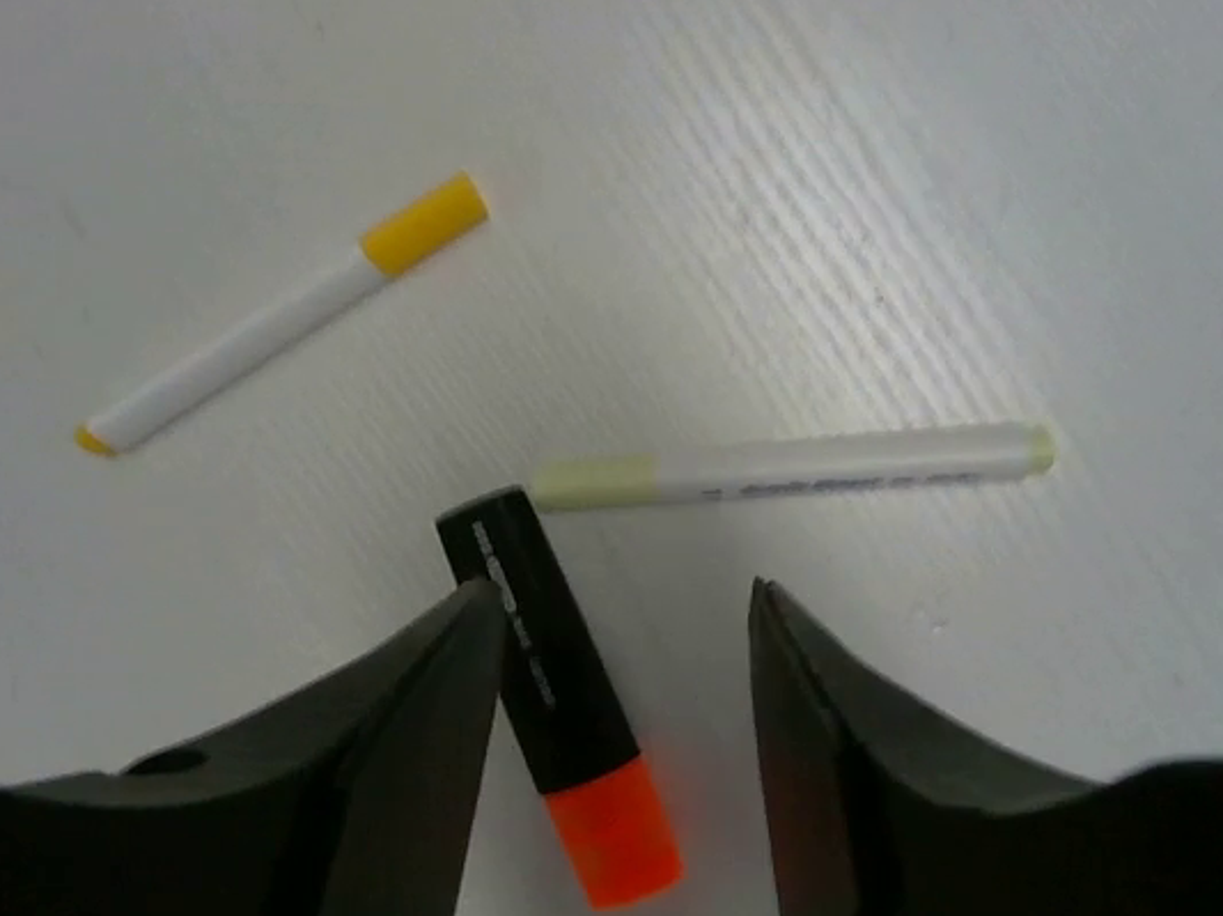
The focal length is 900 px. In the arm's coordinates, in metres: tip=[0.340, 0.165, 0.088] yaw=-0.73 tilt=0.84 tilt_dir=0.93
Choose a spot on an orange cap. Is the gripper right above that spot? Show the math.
Orange cap: pixel (611, 823)
Where the gripper would land: (668, 553)
Offset right in the image ≈ -0.012 m
Offset up in the image ≈ -0.063 m
Image right, in the arm's axes = (cos(yaw), sin(yaw)) = (cos(-0.73), sin(-0.73)) = (0.745, -0.667)
Image up, in the arm's axes = (-sin(yaw), cos(yaw)) = (0.667, 0.745)
Move = offset right · image right + offset up · image up = -0.012 · (0.745, -0.667) + (-0.063) · (0.667, 0.745) = (-0.051, -0.039) m
Goal = tip + move = (0.340, 0.165) + (-0.051, -0.039) = (0.289, 0.126) m
Length of the move = √((-0.051)² + (-0.039)²) = 0.064 m
Lined up (within 0.02 m)? 0.064 ≥ 0.02, so no
